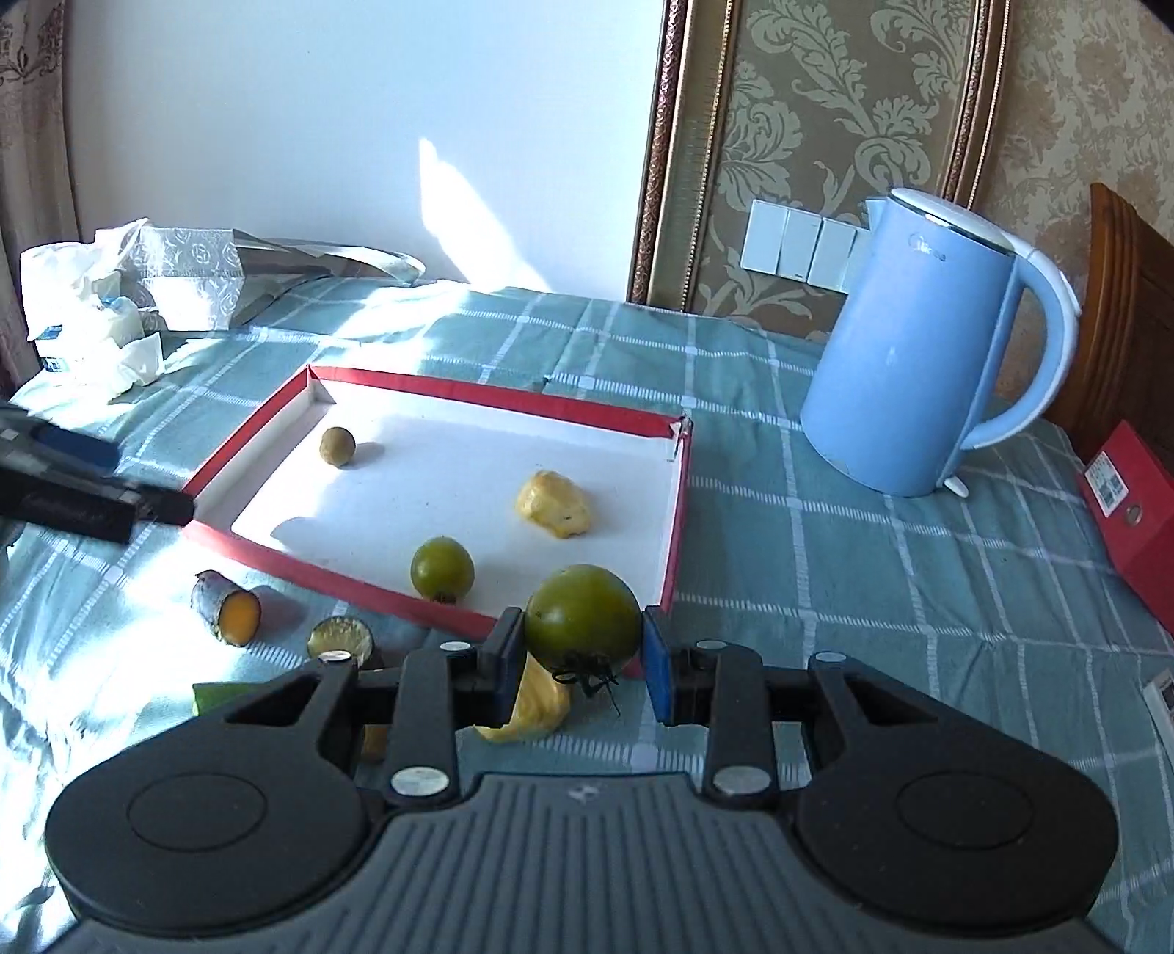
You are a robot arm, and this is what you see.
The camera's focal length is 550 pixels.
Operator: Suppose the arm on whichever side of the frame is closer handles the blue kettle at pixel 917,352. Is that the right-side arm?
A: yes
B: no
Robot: A
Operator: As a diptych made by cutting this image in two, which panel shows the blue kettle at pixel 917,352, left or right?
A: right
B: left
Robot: A
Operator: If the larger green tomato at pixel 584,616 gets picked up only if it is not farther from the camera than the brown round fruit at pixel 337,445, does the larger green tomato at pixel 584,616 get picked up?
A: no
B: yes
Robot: B
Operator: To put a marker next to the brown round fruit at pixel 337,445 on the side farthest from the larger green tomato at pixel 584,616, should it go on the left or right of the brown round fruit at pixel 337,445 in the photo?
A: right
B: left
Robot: B
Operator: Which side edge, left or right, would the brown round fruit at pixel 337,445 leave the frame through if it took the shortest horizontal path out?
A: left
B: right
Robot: A
